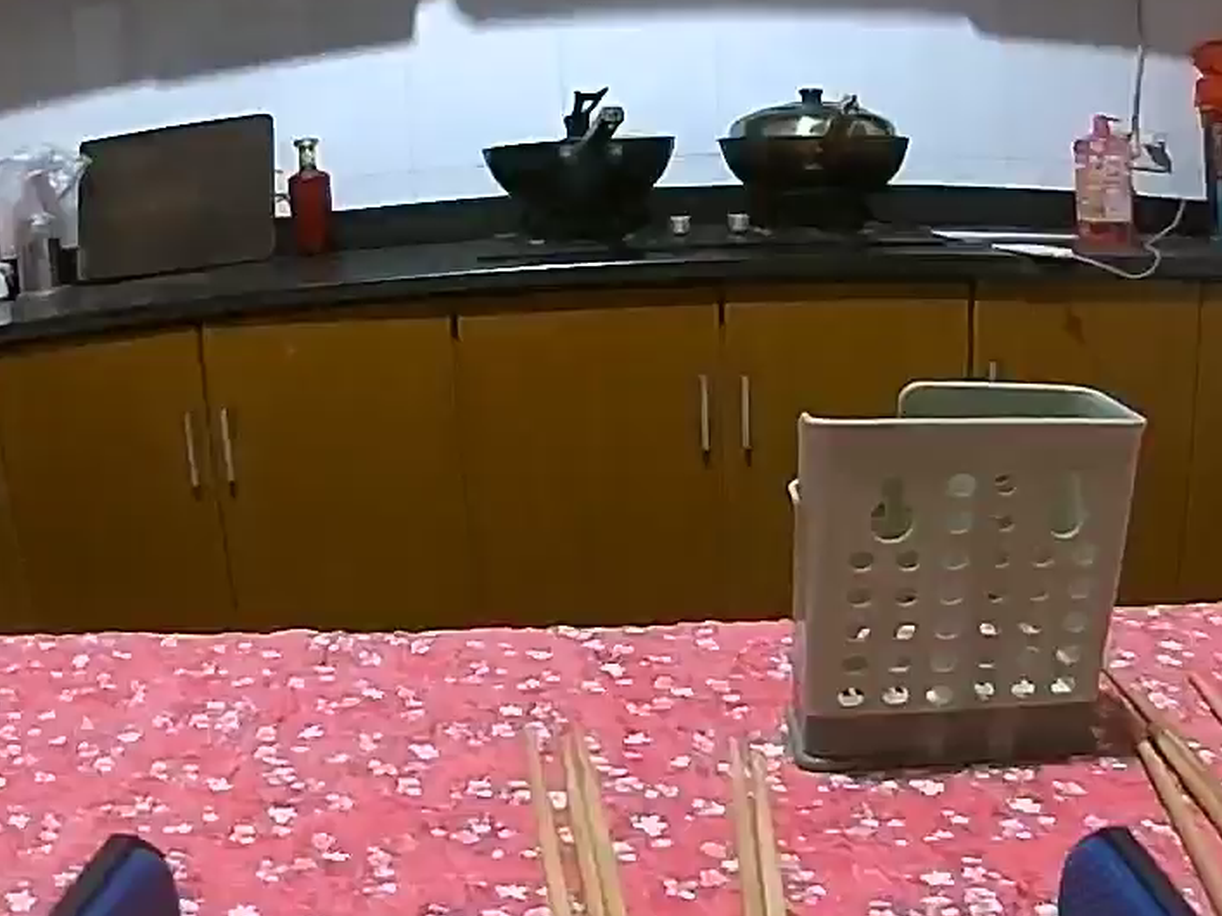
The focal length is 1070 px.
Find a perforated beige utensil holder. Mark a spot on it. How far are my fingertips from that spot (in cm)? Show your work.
Where the fingertips would meet: pixel (623, 827), depth ≈ 13.1 cm
Perforated beige utensil holder: pixel (960, 534), depth ≈ 38.0 cm
Ahead = object depth - fingertip depth = 38.0 - 13.1 = 24.9 cm
Right of the fingertips ≈ 12.4 cm
Down from the fingertips ≈ -4.1 cm
Distance = √(ahead² + right² + down²) = √(24.9² + 12.4² + (-4.1)²) = 28.1 cm
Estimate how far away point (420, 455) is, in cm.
151.2
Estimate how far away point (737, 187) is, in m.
1.948
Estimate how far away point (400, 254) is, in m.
1.738
